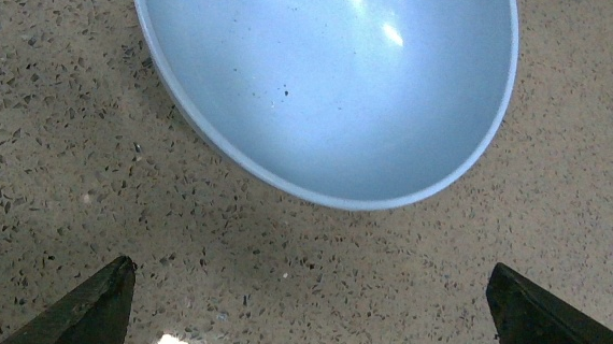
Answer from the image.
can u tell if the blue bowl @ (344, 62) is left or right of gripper right
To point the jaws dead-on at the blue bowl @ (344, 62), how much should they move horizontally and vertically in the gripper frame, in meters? 0.023 to the right / 0.024 up
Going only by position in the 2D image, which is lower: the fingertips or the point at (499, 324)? the point at (499, 324)
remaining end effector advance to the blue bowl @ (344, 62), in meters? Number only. 0.112
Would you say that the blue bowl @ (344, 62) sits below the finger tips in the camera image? no
